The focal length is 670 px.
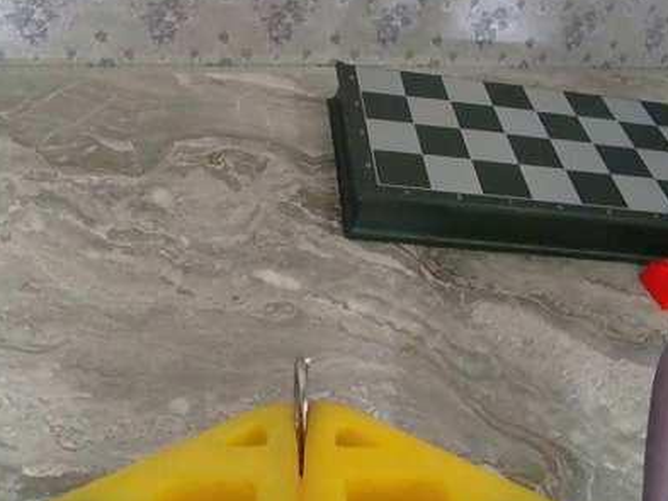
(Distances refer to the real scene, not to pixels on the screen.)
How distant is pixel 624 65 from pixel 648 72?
1.12 inches

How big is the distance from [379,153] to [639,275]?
0.727ft

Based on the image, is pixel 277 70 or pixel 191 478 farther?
pixel 277 70

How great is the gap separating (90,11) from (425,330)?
1.327 ft

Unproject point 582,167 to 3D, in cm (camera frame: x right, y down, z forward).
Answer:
(19.9, -6.8, 54.7)

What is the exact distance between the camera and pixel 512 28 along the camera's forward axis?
725 millimetres

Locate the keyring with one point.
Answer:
(301, 384)

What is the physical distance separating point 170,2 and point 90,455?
0.412 m

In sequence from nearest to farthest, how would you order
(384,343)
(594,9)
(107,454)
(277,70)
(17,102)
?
(107,454)
(384,343)
(17,102)
(277,70)
(594,9)

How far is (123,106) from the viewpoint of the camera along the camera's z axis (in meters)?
0.552

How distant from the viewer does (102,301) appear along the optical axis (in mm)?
415

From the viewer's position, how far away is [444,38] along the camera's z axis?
708mm

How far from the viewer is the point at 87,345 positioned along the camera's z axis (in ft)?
1.286

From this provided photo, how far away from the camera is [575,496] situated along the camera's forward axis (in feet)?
1.291

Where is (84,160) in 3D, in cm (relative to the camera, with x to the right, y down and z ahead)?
(-19.3, -6.9, 49.8)

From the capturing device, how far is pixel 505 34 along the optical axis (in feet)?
2.392

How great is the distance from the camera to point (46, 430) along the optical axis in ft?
1.156

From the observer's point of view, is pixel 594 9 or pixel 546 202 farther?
pixel 594 9
